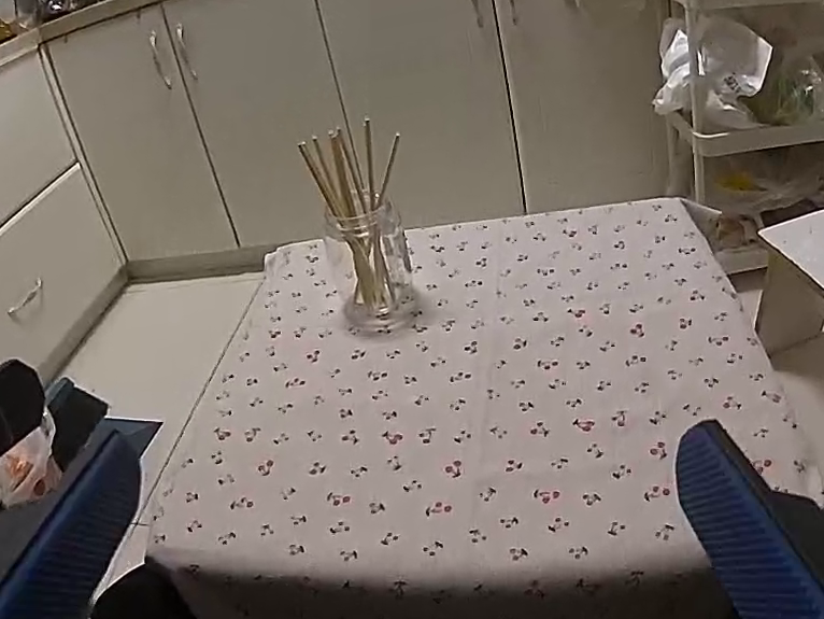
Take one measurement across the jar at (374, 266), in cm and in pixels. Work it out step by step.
True span: about 8.7 cm
Opposite edges: (330, 277), (408, 259)
Span in pixels = sqrt((408 - 330)^2 + (277 - 259)^2) = 80 px
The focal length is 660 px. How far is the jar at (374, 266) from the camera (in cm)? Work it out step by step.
Depth = focal length * true span / span in pixels = 660 * 8.7 / 80 = 71.8 cm
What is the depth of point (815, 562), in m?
0.074
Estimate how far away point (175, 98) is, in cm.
150.2
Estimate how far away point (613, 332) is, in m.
0.594
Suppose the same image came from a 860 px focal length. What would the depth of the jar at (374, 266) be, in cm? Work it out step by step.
Depth = focal length * true span / span in pixels = 860 * 8.7 / 80 = 93.5 cm
